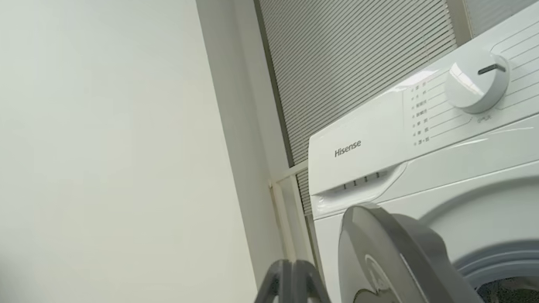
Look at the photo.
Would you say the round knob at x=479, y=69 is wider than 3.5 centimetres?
yes
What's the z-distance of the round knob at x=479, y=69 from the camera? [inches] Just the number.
13.1
